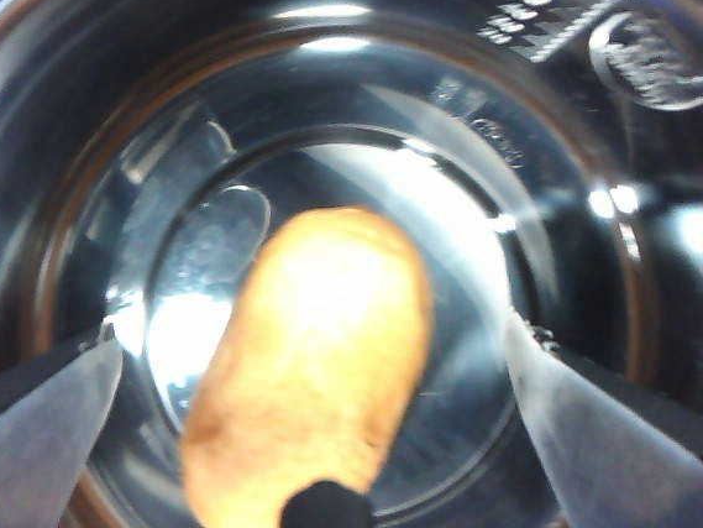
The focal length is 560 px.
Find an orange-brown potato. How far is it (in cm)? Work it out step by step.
Position in the image: (308, 355)
Opposite edges: (219, 346), (406, 409)
Apparent size = √((406 − 219)² + (409 − 346)²) = 197 px
True size ≈ 4.9 cm
Distance from the camera = focal length × true size / apparent size = 560 × 4.9 / 197 = 13.9 cm
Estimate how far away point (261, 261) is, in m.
0.140
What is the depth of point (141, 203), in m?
0.189
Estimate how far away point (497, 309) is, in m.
0.203
